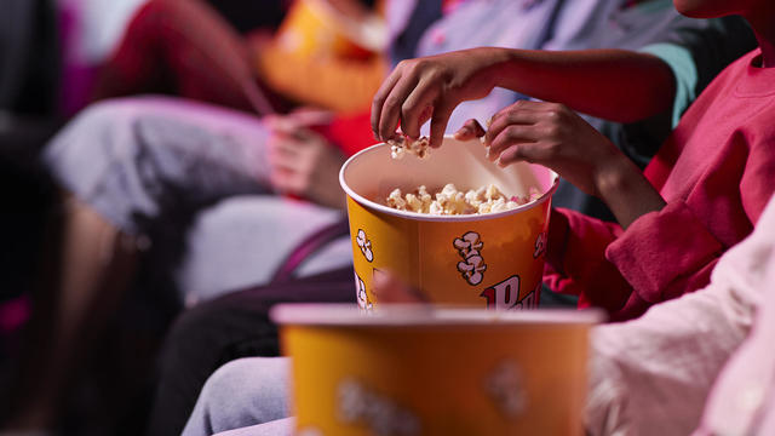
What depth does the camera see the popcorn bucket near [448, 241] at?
34.1 in.
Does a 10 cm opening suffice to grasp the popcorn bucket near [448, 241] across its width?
Nope.
